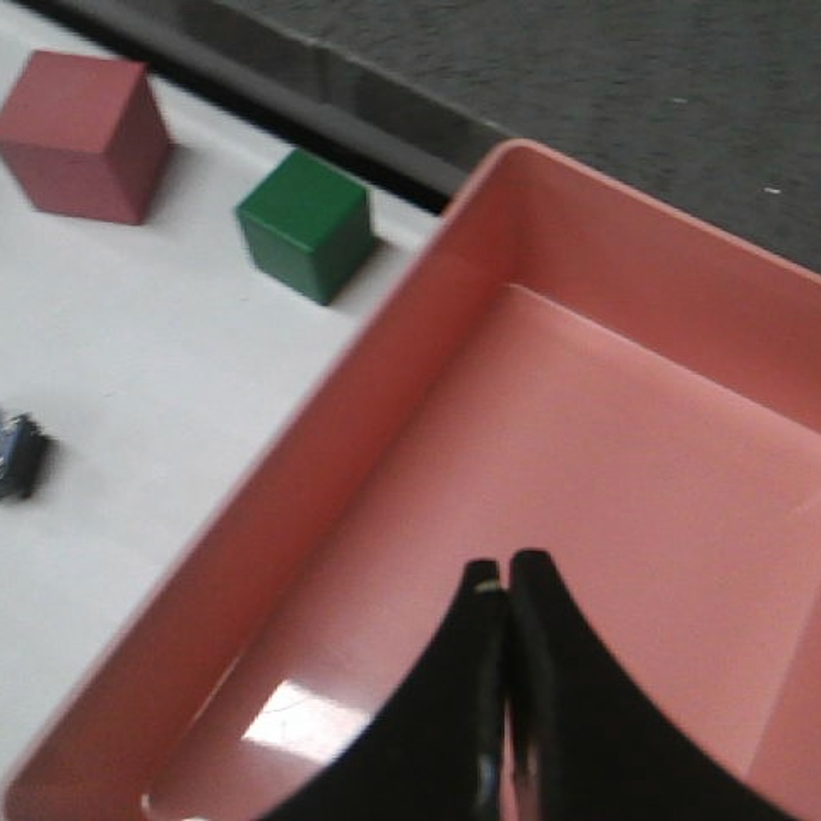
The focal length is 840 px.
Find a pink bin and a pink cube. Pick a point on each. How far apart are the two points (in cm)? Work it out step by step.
Pink bin: pixel (736, 445), depth ≈ 43.6 cm
Pink cube: pixel (77, 132), depth ≈ 42.3 cm
Difference across the image ≈ 36.7 cm
Depth difference = 43.6 − 42.3 = 1.3 cm
Total distance = √(difference across the image² + depth difference²) = √(36.7² + 1.3²) = 36.7 cm
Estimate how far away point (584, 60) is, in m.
0.42
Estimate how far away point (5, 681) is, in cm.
36.2
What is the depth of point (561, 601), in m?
0.10
